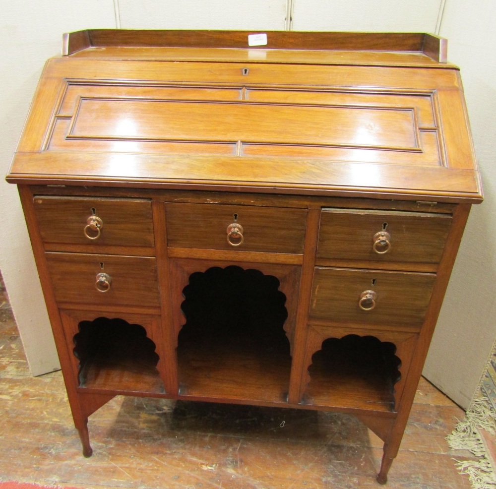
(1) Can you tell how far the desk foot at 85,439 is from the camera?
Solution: ~1.58 m.
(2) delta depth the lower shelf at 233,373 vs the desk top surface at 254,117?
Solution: ~0.22 m.
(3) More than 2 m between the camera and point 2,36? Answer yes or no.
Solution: No.
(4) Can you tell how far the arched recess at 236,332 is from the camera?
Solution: ~1.73 m.
